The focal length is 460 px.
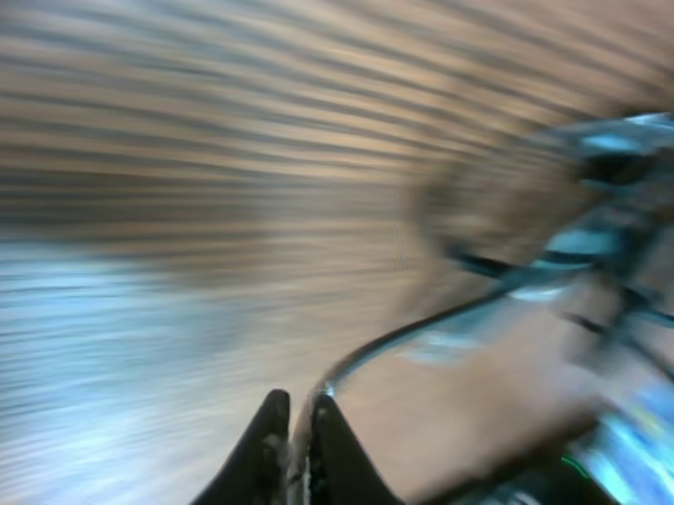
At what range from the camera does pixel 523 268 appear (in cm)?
16.6

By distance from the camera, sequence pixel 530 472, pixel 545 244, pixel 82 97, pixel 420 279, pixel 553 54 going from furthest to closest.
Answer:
pixel 530 472 → pixel 545 244 → pixel 420 279 → pixel 553 54 → pixel 82 97

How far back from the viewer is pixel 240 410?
0.14 metres

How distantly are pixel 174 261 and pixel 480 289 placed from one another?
0.11m

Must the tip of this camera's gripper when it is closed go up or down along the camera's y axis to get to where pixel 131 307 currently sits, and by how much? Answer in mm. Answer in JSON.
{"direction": "up", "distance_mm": 23}

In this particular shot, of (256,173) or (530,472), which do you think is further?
(530,472)

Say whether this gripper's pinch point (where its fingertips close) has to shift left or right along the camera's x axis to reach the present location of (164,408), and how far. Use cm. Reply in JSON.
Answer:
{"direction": "left", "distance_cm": 3.8}

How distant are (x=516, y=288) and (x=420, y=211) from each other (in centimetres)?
7.8

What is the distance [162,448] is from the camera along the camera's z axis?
129 mm

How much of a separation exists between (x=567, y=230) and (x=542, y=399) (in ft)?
0.56

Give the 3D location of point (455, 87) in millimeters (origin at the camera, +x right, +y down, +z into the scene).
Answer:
(24, -33, 93)

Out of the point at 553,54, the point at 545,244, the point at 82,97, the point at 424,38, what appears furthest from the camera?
the point at 545,244

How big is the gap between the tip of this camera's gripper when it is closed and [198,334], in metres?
0.03

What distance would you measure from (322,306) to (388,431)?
11.5cm

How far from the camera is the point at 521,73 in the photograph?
10.1 centimetres

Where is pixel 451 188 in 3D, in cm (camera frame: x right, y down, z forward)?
(2.8, -1.6, 11.6)

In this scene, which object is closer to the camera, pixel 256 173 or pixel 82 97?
pixel 82 97

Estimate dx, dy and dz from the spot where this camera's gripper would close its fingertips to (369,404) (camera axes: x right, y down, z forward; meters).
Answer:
(0.020, 0.026, 0.085)

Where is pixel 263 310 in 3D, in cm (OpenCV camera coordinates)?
(-1.8, 1.4, 11.0)

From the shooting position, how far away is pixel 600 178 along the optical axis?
149 mm

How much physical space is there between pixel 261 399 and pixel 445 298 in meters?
0.07

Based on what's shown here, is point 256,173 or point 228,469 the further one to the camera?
point 256,173

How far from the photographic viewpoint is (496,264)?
6.10 inches

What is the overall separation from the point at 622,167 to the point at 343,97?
113 mm

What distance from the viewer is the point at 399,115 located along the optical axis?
0.09 meters

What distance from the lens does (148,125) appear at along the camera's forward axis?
6.7cm

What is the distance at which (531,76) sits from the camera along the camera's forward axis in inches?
4.06
